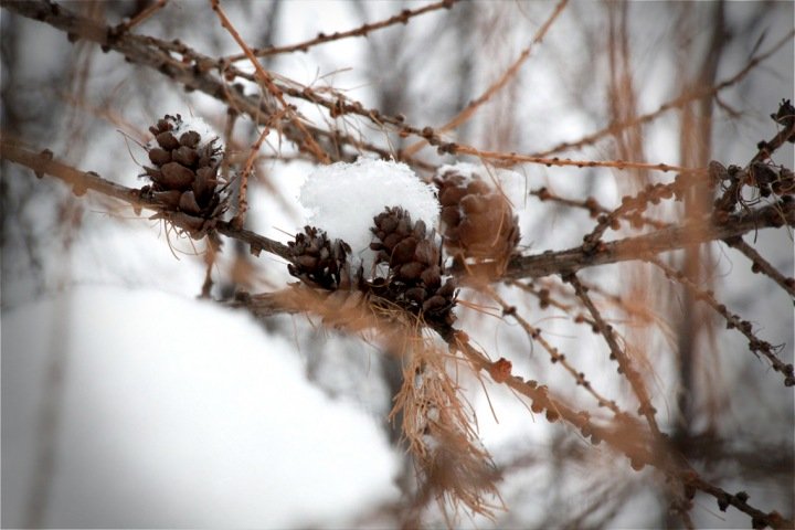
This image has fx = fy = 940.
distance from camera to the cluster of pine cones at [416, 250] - 21.3 centimeters.
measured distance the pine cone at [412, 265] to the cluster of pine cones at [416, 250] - 0.4 centimeters.
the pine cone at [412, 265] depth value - 21.3 centimeters.
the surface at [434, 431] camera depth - 22.7 centimeters.
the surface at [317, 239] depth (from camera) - 21.2 centimeters.
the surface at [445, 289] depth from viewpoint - 21.3 centimeters.
